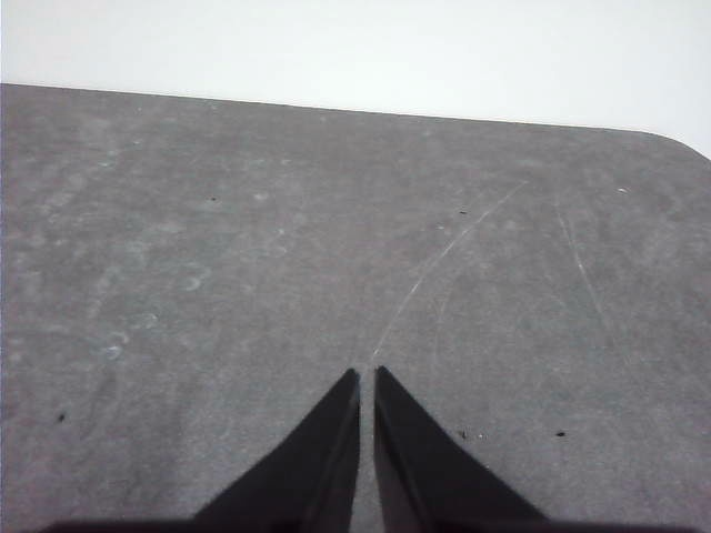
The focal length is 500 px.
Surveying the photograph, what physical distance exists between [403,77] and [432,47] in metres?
0.05

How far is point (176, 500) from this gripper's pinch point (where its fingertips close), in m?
0.14

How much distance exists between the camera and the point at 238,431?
0.805 feet

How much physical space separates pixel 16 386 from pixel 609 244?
0.44 metres

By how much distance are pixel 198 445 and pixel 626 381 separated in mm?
243

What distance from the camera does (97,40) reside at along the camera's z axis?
2.027ft

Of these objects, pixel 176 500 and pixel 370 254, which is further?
pixel 370 254

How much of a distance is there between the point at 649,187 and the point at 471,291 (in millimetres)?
329

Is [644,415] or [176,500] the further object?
[644,415]

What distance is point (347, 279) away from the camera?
36.0 centimetres

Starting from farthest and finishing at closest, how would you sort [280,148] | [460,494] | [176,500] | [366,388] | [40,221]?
[280,148], [40,221], [366,388], [176,500], [460,494]

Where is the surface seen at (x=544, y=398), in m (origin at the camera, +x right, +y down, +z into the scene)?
(0.102, 0.075, 0.283)

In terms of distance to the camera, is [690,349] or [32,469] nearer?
[32,469]

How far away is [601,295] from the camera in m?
0.37

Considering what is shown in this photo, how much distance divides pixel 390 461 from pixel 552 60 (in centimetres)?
67.2

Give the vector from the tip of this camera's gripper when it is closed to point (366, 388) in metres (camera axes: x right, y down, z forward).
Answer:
(0.000, 0.038, 0.154)

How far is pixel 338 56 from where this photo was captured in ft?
2.10

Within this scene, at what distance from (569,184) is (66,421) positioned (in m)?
0.50

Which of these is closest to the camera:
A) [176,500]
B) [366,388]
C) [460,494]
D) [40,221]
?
[460,494]

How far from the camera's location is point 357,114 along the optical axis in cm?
67.6

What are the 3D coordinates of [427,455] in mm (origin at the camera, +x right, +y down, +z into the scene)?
(10, 31, 81)

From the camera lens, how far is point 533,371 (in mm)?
301

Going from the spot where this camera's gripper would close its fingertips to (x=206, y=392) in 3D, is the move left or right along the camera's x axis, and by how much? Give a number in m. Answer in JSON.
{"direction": "left", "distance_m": 0.084}

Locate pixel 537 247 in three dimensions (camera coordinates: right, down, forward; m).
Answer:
(0.146, -0.015, 0.425)

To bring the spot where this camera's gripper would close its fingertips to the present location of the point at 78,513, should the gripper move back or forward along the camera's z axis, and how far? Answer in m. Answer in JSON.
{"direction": "forward", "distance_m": 0.081}

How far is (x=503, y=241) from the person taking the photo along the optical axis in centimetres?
42.7

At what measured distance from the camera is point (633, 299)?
14.68 inches
